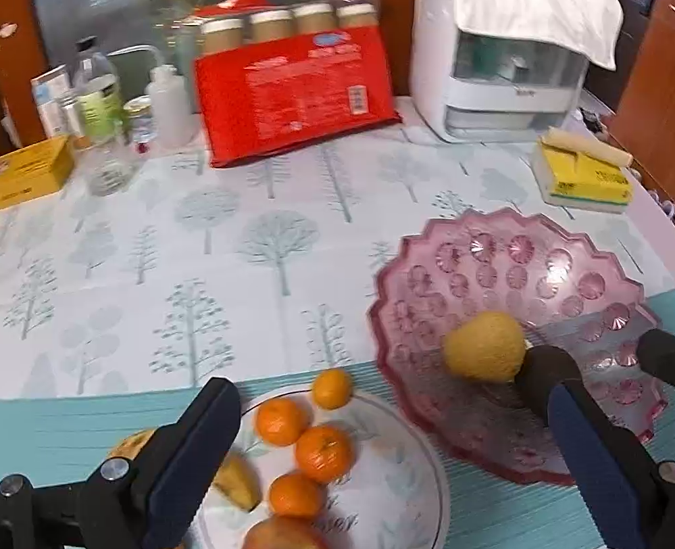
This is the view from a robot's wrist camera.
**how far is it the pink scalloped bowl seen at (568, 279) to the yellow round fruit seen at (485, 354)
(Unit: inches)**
6.4 inches

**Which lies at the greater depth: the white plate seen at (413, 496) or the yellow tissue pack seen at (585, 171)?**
The yellow tissue pack

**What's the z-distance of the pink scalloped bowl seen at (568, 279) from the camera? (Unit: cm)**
38.2 centimeters

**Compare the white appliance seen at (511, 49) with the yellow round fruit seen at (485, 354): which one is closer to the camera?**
The yellow round fruit

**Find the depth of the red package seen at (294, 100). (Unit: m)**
0.527 meters

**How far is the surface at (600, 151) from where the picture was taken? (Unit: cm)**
47.3 centimeters

